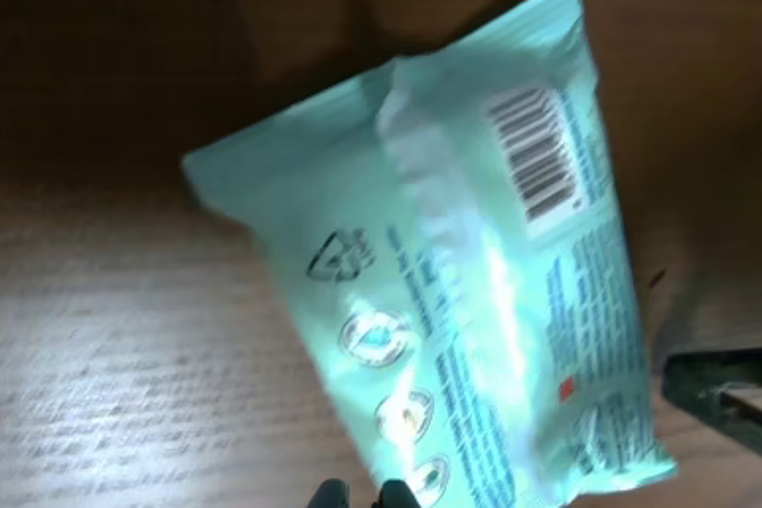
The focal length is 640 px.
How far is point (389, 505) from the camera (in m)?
0.083
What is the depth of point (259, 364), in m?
0.142
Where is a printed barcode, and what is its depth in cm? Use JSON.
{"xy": [524, 117], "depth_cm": 12.2}
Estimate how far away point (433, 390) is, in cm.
13.0
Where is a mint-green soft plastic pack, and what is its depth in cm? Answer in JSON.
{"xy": [419, 188], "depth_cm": 11.6}
